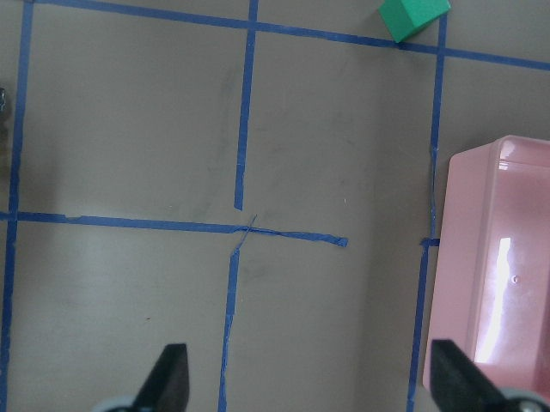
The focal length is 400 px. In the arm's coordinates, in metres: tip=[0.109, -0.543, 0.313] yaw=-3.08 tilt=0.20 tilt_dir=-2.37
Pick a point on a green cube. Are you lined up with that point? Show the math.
Green cube: pixel (406, 17)
Where the gripper would land: (250, 263)
Gap right in the picture ~ 0.174 m
Gap up in the picture ~ 0.274 m
Picture right, in the arm's axes = (cos(yaw), sin(yaw)) = (cos(-3.08), sin(-3.08)) = (-0.998, -0.062)
Picture up, in the arm's axes = (-sin(yaw), cos(yaw)) = (0.062, -0.998)
Move = gap right * picture right + gap up * picture up = 0.174 * (-0.998, -0.062) + 0.274 * (0.062, -0.998) = (-0.157, -0.284) m
Target = tip + move = (0.109, -0.543) + (-0.157, -0.284) = (-0.048, -0.827) m
Length of the move = sqrt((-0.157)**2 + (-0.284)**2) = 0.325 m
Lined up (within 0.02 m)? 0.325 >= 0.02, so no
